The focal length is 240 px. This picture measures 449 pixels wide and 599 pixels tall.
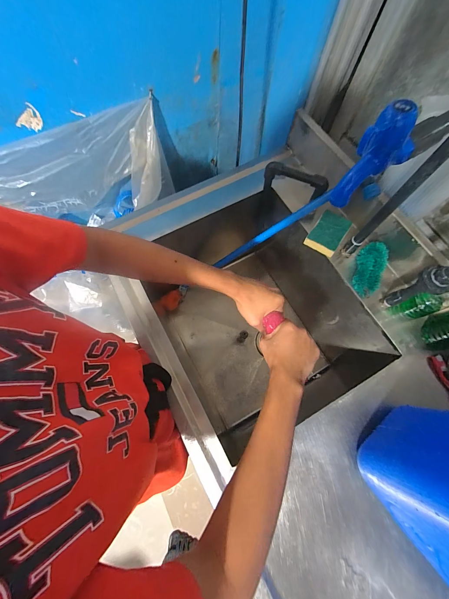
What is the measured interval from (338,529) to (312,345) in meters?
0.34

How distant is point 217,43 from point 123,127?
0.27 m

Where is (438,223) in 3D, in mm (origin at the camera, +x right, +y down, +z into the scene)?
(502, -177, 571)

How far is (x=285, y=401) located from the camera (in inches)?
13.40

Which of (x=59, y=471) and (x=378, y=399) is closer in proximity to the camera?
(x=59, y=471)

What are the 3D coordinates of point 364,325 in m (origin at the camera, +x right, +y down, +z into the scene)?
(0.333, 0.061, 0.580)

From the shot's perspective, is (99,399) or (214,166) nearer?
(99,399)

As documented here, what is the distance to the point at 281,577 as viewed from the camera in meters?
0.41

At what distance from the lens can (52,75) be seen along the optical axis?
0.47 metres

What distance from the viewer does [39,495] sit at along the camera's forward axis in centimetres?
18.0

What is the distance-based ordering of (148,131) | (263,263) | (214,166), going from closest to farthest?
(148,131) < (214,166) < (263,263)

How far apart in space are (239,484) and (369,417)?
1.100 ft

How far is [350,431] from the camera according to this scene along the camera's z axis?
47.7 centimetres

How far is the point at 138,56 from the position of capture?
0.50 metres

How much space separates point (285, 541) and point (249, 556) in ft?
0.83

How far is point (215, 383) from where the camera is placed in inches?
32.30

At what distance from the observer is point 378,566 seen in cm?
41.6

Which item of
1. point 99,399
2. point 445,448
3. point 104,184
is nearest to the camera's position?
point 99,399

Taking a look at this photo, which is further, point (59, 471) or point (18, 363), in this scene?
point (18, 363)

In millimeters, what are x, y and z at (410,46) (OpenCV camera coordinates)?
(359, -488, 472)

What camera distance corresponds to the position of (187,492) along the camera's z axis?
1.14 metres

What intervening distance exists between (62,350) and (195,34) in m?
0.66

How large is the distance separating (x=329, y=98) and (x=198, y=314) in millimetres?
730
